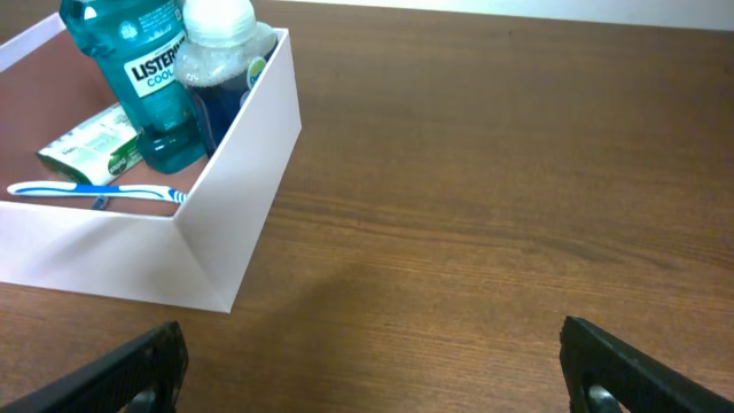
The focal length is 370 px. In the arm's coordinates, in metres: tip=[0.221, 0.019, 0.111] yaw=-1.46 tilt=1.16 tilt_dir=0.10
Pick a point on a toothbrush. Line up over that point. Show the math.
Toothbrush: at (39, 188)
Where the gripper would land: below the image
Error right in the image ≈ -0.248 m
Error up in the image ≈ 0.159 m
Image right, in the arm's axes = (cos(yaw), sin(yaw)) = (cos(-1.46), sin(-1.46)) = (0.111, -0.994)
Image up, in the arm's axes = (-sin(yaw), cos(yaw)) = (0.994, 0.111)
Move = error right × image right + error up × image up = -0.248 × (0.111, -0.994) + 0.159 × (0.994, 0.111) = (0.131, 0.264) m
Target = tip + move = (0.221, 0.019) + (0.131, 0.264) = (0.352, 0.283) m
Distance to move = √(0.131² + 0.264²) = 0.295 m
Already lined up (within 0.02 m)? 0.295 ≥ 0.02, so no
